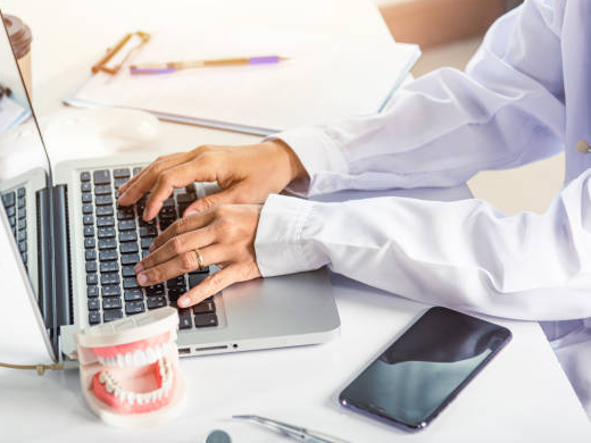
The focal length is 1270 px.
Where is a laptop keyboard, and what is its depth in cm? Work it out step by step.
Position in the image: (127, 249)
Edge pixels: (90, 172), (182, 328)
Span in pixels = sqrt((182 - 90)**2 + (328 - 172)**2) = 181 px
Actual span ~ 14.7 cm
Distance = focal length * actual span / span in pixels = 1270 * 14.7 / 181 = 103.1 cm
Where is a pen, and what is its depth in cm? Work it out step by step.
Position in the image: (201, 64)
Edge pixels: (130, 69), (286, 58)
Span in pixels = sqrt((286 - 130)**2 + (69 - 58)**2) = 156 px
Actual span ~ 16.2 cm
Distance = focal length * actual span / span in pixels = 1270 * 16.2 / 156 = 131.9 cm
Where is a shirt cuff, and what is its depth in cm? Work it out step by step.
Position in the image: (284, 236)
Edge pixels: (283, 195), (284, 273)
Span in pixels = sqrt((284 - 283)**2 + (273 - 195)**2) = 78 px
Actual span ~ 6.0 cm
Distance = focal length * actual span / span in pixels = 1270 * 6.0 / 78 = 97.7 cm
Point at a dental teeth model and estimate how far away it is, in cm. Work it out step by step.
Position in the image: (132, 368)
Edge pixels: (119, 425), (143, 312)
Span in pixels = sqrt((143 - 119)**2 + (425 - 312)**2) = 116 px
Actual span ~ 7.9 cm
Distance = focal length * actual span / span in pixels = 1270 * 7.9 / 116 = 86.5 cm
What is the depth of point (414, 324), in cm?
94.1
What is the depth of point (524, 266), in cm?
94.9
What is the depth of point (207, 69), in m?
1.308
